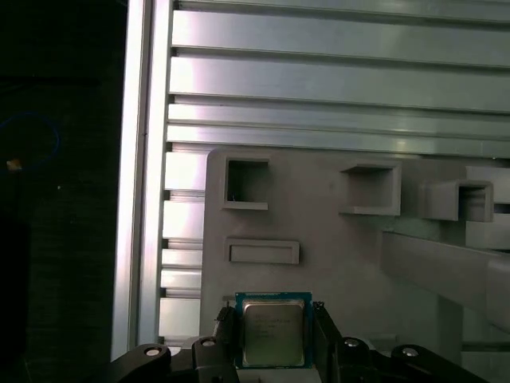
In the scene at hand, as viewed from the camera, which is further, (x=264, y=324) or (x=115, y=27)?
(x=115, y=27)

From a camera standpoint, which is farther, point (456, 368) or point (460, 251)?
point (460, 251)

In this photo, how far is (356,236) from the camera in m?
0.26

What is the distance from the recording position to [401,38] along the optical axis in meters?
0.27

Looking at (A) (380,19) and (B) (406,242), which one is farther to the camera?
(A) (380,19)

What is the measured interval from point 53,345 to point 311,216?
1206 millimetres

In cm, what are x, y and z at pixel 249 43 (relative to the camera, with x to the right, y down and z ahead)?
(-0.5, -12.8, 26.4)

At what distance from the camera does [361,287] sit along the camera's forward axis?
257 mm

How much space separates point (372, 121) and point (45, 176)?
1170 millimetres

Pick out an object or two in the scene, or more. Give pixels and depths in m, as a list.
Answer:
- grey fixture block (359, 256): 0.257 m

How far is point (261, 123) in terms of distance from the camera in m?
0.26

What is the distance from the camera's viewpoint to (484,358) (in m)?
0.27

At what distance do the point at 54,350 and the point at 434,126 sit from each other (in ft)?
4.28

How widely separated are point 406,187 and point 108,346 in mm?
1164

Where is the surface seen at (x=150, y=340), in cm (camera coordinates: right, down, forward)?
(-8.6, 11.9, 25.6)

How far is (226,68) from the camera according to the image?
0.862 feet

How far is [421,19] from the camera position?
27.2 centimetres

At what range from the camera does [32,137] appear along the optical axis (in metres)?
1.09
